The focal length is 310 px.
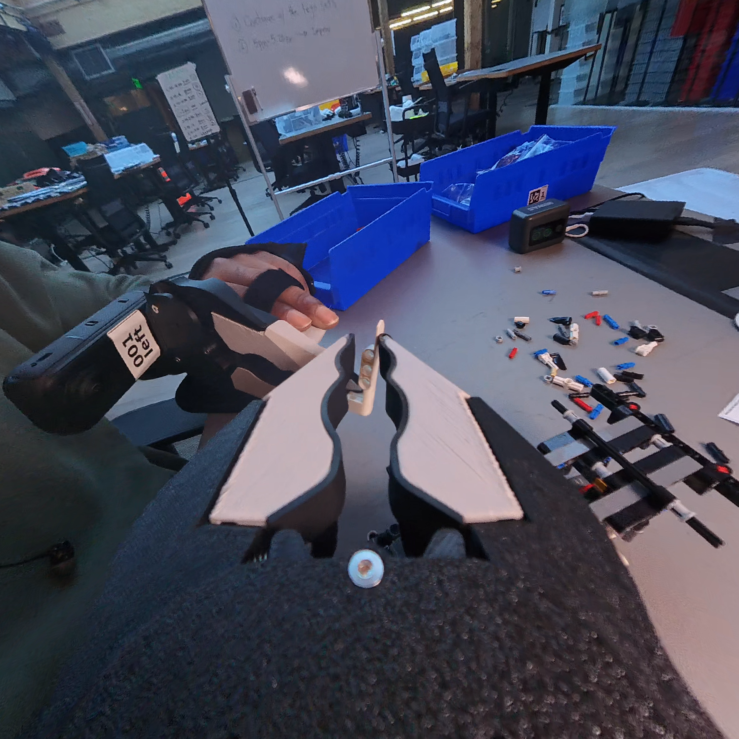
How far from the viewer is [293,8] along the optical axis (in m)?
1.723

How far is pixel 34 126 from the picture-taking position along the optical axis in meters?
4.284

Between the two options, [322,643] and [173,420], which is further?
[173,420]

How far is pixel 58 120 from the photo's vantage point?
4501 millimetres

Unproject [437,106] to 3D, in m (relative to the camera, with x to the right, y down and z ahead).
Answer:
(0.676, -2.618, 3.085)

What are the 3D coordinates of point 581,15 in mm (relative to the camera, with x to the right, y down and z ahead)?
(2763, -4628, 4050)

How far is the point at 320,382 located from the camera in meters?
0.103

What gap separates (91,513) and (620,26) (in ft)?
21.008

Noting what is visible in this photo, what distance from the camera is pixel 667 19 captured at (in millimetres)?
3316

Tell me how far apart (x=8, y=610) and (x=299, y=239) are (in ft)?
1.921

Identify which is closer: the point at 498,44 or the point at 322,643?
the point at 322,643

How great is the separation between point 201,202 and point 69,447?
548.2 centimetres

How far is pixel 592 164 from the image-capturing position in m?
0.586

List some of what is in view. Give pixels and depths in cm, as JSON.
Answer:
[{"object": "whiteboard", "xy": [296, 52], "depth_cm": 183.2}, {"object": "black adapter", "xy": [636, 219], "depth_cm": 45.1}, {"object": "tabletop", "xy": [440, 280], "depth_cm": 49.9}]

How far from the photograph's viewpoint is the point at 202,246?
3546mm

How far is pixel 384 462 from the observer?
0.285m

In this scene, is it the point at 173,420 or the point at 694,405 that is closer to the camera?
the point at 694,405

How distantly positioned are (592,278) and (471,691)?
1.630 ft
